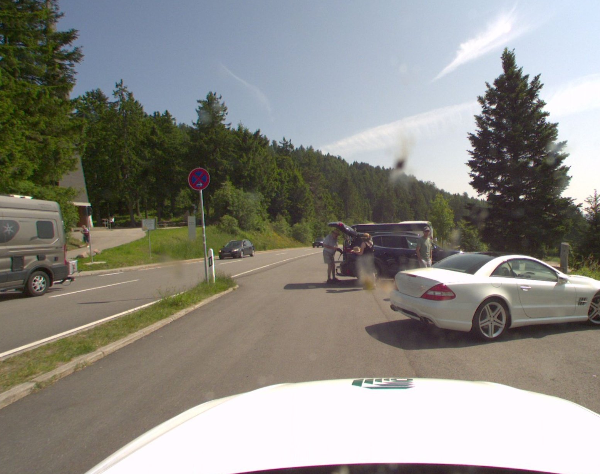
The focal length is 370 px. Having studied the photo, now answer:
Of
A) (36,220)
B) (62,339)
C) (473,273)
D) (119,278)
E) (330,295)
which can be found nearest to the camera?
(473,273)

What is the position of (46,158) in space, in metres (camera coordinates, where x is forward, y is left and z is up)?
(29.54, 16.58, 5.29)

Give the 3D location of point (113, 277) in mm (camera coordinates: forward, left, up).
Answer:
(17540, 7432, -1665)

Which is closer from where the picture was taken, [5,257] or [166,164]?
[5,257]

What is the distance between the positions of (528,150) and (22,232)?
20.0m

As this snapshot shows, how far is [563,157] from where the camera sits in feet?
51.7

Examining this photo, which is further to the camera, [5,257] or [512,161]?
[512,161]

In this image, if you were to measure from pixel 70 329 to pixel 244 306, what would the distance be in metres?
2.97

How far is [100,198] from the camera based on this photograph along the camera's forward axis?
64.9m

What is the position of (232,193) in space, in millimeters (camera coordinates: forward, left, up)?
(53096, 8385, 5686)

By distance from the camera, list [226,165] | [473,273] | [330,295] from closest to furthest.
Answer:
[473,273] → [330,295] → [226,165]

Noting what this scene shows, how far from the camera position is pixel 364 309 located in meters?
7.62

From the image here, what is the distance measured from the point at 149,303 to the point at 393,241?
7.22 m

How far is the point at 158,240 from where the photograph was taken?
3693 cm

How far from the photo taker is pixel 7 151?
24.3 m

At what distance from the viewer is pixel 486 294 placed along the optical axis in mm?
5072

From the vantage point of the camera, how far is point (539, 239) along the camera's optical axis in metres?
16.2

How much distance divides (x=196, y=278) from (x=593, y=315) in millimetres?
12892

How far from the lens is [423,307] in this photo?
17.3 feet

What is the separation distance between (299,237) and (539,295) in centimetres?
6822

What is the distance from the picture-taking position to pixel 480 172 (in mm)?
20487

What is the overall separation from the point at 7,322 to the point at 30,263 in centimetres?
381

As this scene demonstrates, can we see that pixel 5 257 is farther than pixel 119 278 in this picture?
No
